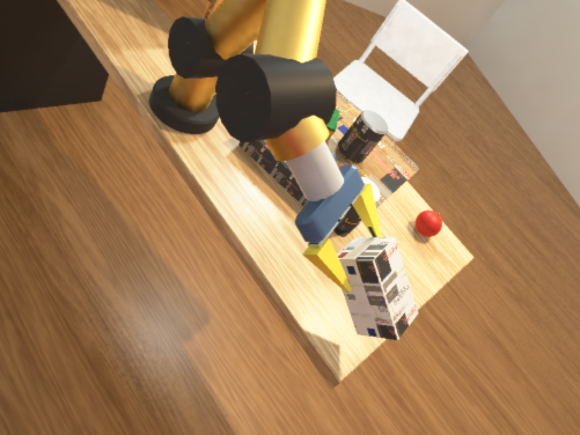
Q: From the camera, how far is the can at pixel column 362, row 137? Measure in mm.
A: Around 1044 millimetres.
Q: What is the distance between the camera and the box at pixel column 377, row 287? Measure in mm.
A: Somewhere near 665 millimetres.
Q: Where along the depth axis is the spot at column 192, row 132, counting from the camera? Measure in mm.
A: Close to 907 millimetres.
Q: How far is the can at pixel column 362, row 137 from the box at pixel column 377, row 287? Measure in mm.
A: It's about 470 millimetres.
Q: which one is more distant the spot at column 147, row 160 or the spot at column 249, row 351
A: the spot at column 147, row 160
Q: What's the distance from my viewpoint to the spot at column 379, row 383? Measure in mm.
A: It's 1908 millimetres away.
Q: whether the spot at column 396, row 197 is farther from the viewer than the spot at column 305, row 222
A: Yes.
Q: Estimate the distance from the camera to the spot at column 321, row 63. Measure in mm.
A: Its depth is about 583 millimetres.
